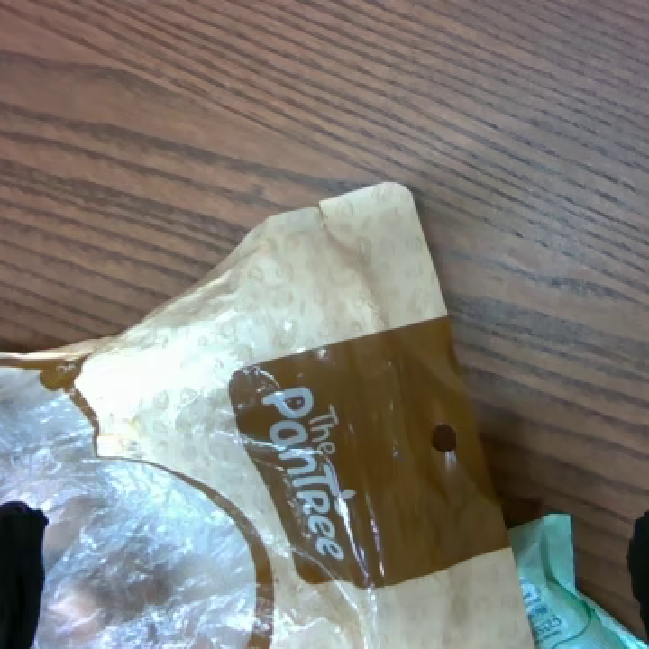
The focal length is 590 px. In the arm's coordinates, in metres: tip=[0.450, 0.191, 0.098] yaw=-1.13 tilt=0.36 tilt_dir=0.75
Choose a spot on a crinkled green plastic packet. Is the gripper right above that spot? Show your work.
Crinkled green plastic packet: pixel (570, 622)
Spot straight below the gripper: (379, 429)
Offset right in the picture ≈ 0.056 m
Offset up in the picture ≈ -0.063 m
Picture right, in the arm's axes = (cos(yaw), sin(yaw)) = (cos(-1.13), sin(-1.13)) = (0.427, -0.904)
Picture up, in the arm's axes = (-sin(yaw), cos(yaw)) = (0.904, 0.427)
Move = offset right × picture right + offset up × picture up = 0.056 × (0.427, -0.904) + (-0.063) × (0.904, 0.427) = (-0.033, -0.078) m
New position = tip + move = (0.450, 0.191) + (-0.033, -0.078) = (0.417, 0.113) m
Length of the move = √((-0.033)² + (-0.078)²) = 0.085 m
Lined up (within 0.02 m)? 0.085 ≥ 0.02, so no
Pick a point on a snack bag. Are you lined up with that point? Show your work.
Snack bag: pixel (238, 447)
Spot straight below the gripper: (379, 429)
Offset right in the picture ≈ -0.039 m
Offset up in the picture ≈ -0.006 m
Picture right, in the arm's axes = (cos(yaw), sin(yaw)) = (cos(-1.13), sin(-1.13)) = (0.427, -0.904)
Picture up, in the arm's axes = (-sin(yaw), cos(yaw)) = (0.904, 0.427)
Move = offset right × picture right + offset up × picture up = -0.039 × (0.427, -0.904) + (-0.006) × (0.904, 0.427) = (-0.022, 0.033) m
New position = tip + move = (0.450, 0.191) + (-0.022, 0.033) = (0.428, 0.224) m
Length of the move = √((-0.022)² + 0.033²) = 0.040 m
Lined up (within 0.02 m)? 0.040 ≥ 0.02, so no
